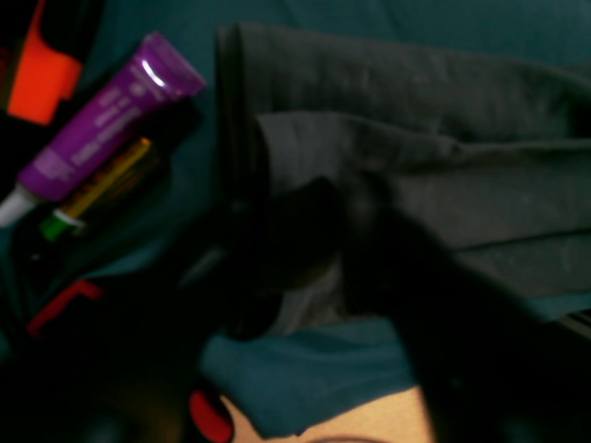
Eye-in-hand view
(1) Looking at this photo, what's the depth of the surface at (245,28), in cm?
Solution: 12.5 centimetres.
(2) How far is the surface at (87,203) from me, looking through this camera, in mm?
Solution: 124 millimetres.
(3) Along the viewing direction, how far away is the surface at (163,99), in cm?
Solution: 12.3 centimetres.
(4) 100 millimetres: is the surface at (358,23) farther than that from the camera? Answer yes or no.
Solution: Yes.
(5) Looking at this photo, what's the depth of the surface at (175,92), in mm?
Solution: 124 millimetres.
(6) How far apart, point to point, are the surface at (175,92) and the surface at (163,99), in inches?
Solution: 0.2 inches.
